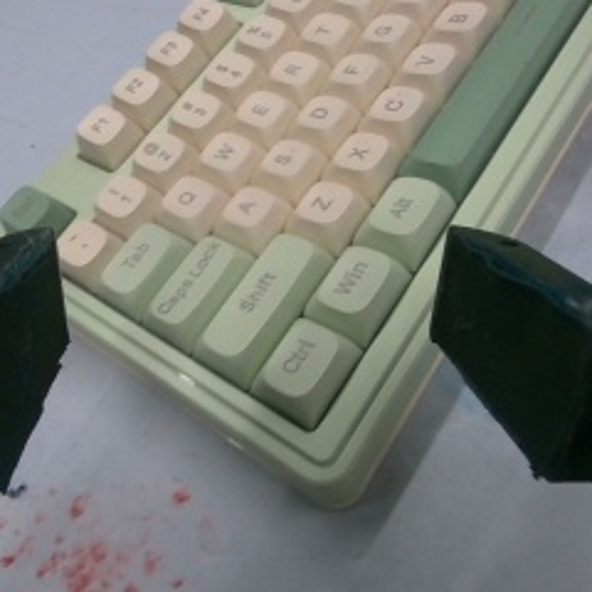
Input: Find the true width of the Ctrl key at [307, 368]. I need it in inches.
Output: 0.7 inches
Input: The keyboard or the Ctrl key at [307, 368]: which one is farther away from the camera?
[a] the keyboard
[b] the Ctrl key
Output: a
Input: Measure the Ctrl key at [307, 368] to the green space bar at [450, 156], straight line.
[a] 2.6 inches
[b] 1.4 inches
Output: a
